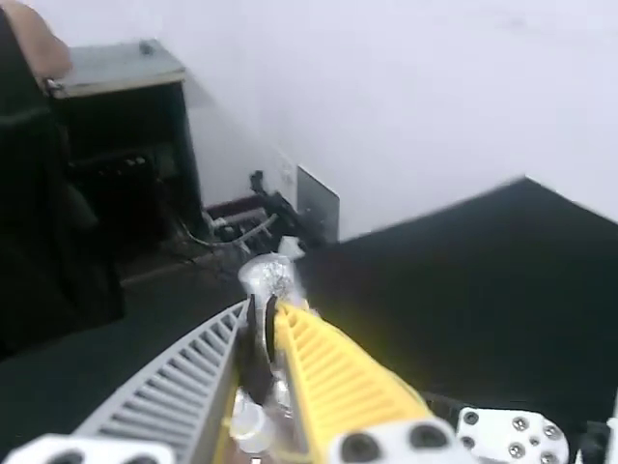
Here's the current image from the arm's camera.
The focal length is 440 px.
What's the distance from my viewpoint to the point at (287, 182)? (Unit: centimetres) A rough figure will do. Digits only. 165
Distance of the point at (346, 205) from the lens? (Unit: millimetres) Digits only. 1333
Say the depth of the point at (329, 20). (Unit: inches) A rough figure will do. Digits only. 43
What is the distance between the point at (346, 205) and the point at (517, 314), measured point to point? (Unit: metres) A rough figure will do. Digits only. 0.85
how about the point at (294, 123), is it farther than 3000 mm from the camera no
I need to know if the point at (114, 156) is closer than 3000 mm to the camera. yes
